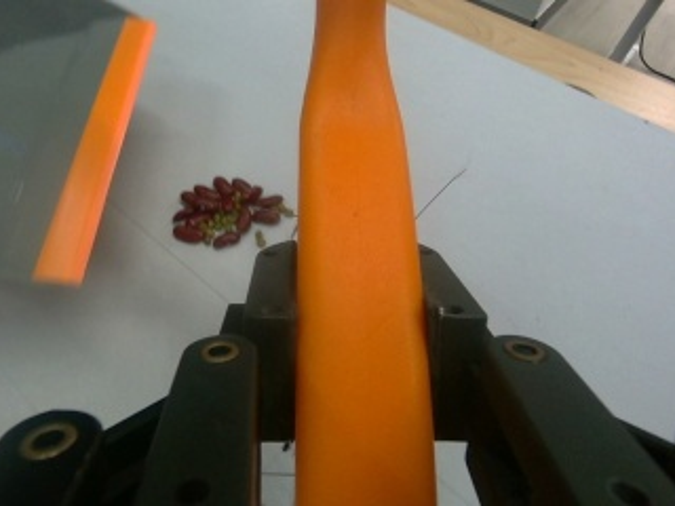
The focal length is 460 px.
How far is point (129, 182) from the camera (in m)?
0.27
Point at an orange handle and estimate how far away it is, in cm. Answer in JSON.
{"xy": [363, 437], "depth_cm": 7.2}
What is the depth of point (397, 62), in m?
0.35
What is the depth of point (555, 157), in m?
0.30
